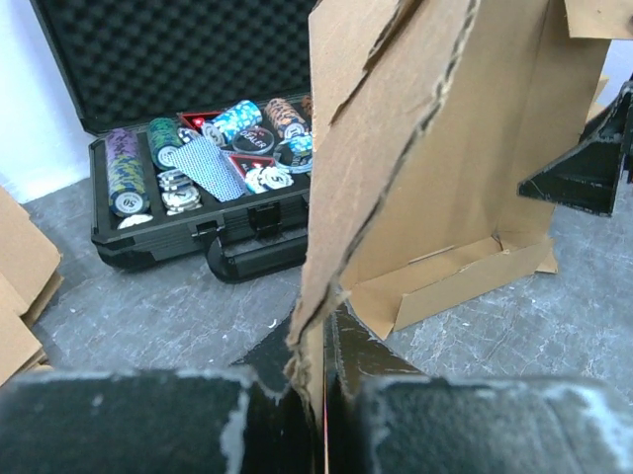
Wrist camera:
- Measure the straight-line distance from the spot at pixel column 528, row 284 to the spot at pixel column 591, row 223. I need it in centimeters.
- roughly 14.5 centimeters
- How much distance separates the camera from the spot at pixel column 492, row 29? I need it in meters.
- I'd say 0.315 meters.
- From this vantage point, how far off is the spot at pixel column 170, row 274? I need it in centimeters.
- Estimated at 45.1 centimeters.
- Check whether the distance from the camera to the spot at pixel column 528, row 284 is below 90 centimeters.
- Yes
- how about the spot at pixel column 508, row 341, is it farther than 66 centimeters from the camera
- No
